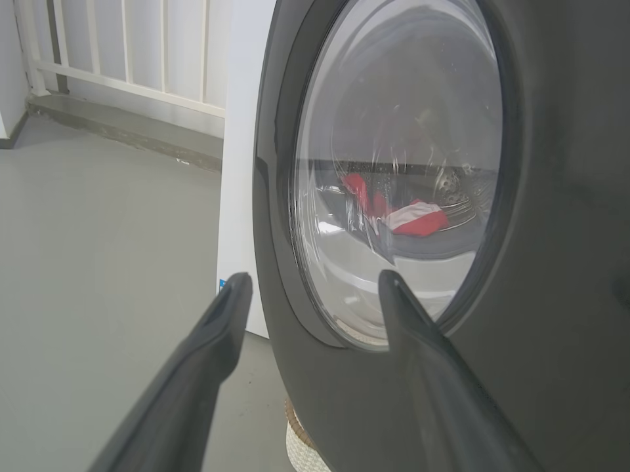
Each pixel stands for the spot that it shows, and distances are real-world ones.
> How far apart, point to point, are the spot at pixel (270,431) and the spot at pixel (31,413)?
About 34.8 cm apart.
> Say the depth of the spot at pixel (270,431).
About 50.9 cm from the camera.
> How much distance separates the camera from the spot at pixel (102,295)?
Maybe 61.3 cm.
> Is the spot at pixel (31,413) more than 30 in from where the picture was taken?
no
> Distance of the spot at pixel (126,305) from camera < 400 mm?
no
